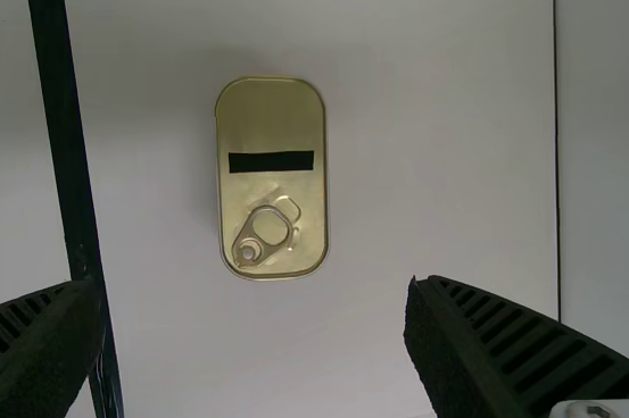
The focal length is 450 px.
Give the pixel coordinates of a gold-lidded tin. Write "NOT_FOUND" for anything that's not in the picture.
(272, 199)
